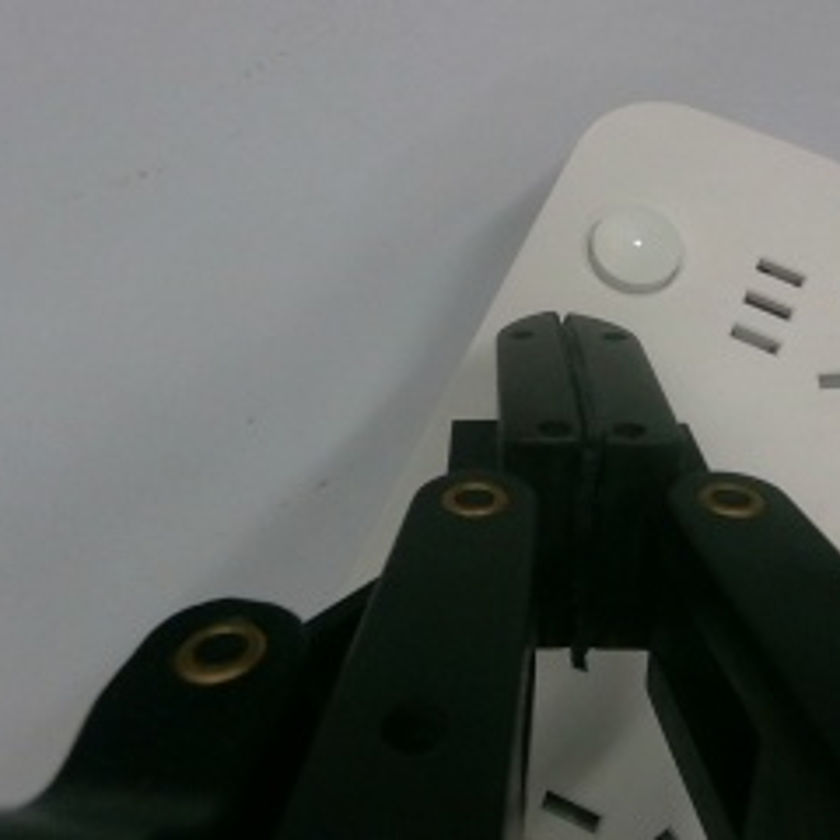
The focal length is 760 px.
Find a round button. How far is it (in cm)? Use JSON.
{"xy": [635, 236], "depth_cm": 12.2}
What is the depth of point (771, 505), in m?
0.07
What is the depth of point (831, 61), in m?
0.18
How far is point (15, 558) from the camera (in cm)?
13.3
